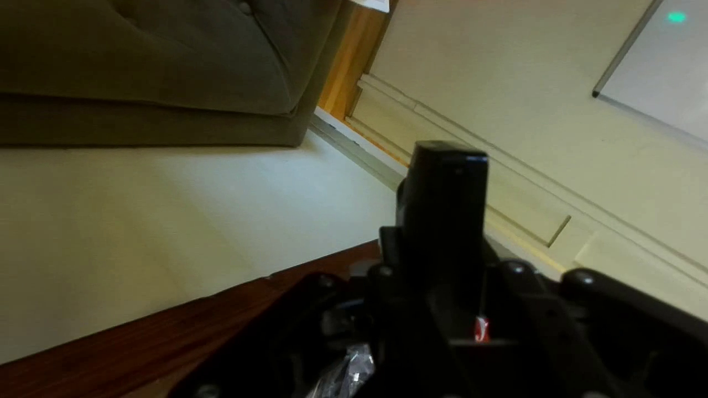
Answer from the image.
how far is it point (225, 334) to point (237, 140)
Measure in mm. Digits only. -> 502
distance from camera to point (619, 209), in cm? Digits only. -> 168.7
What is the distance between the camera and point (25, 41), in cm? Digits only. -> 41.2
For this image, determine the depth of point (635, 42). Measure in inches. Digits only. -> 57.4
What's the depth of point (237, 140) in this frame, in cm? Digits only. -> 72.3
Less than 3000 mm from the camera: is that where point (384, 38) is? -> yes
